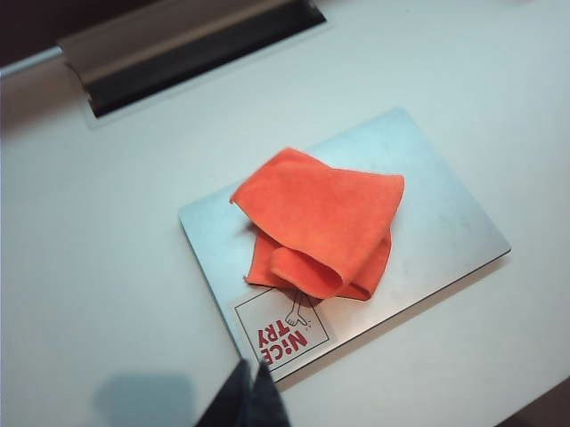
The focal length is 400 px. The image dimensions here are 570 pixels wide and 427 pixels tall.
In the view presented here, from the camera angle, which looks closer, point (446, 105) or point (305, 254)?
point (305, 254)

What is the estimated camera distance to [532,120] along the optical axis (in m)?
0.553

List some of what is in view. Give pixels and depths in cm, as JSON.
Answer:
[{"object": "laptop", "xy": [436, 223], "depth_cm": 47.9}, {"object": "white-and-red sticker", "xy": [283, 330], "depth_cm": 43.7}, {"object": "rag", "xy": [325, 223], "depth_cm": 43.7}]

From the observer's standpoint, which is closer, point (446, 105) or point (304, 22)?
point (446, 105)

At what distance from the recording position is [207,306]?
0.467 m

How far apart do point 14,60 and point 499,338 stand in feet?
2.420

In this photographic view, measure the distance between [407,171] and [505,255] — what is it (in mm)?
151

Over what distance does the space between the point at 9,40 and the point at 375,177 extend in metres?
0.534

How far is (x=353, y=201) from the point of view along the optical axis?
44.1 centimetres

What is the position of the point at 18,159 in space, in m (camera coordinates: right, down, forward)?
(-0.374, -0.075, 0.554)

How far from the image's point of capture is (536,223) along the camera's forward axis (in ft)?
1.621

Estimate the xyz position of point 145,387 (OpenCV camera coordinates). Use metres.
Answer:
(-0.157, 0.185, 0.434)

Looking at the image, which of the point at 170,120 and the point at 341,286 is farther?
the point at 170,120

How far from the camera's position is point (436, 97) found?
1.882ft

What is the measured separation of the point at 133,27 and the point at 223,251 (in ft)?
1.242

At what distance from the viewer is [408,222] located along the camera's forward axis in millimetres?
481

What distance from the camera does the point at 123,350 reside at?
450 millimetres

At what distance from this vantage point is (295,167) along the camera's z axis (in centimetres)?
47.0
